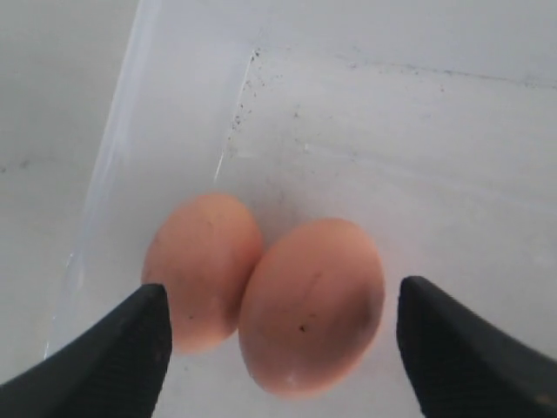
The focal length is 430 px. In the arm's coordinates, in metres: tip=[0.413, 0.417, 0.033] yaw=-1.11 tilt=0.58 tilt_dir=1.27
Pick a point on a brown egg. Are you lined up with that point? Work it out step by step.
Brown egg: pixel (204, 254)
Spot straight below the gripper: (285, 311)
Error right in the image ≈ -0.031 m
Error up in the image ≈ 0.014 m
Image right, in the arm's axes = (cos(yaw), sin(yaw)) = (cos(-1.11), sin(-1.11)) = (0.445, -0.896)
Image up, in the arm's axes = (-sin(yaw), cos(yaw)) = (0.896, 0.445)
Move = error right × image right + error up × image up = -0.031 × (0.445, -0.896) + 0.014 × (0.896, 0.445) = (-0.001, 0.034) m
Target = tip + move = (0.413, 0.417) + (-0.001, 0.034) = (0.412, 0.451) m
Distance to move = √((-0.001)² + 0.034²) = 0.034 m
Lined up (within 0.02 m)? 0.034 ≥ 0.02, so no
